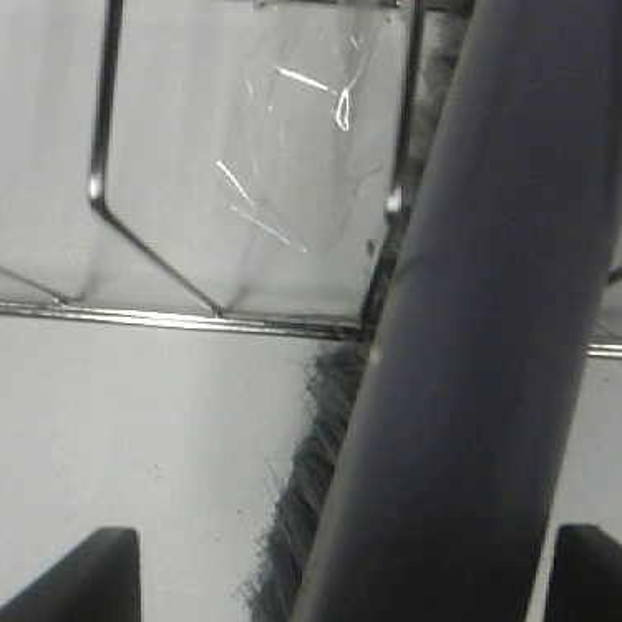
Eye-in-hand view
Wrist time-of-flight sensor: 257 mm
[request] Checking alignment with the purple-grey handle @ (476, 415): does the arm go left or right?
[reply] Right.
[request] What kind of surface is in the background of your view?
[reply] It is a plain, pale whitish-grey surface.
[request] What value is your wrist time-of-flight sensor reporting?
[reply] 257 mm
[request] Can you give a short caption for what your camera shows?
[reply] Dark-bristled brush lying across a metal wire rack
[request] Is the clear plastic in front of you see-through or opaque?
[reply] See-through
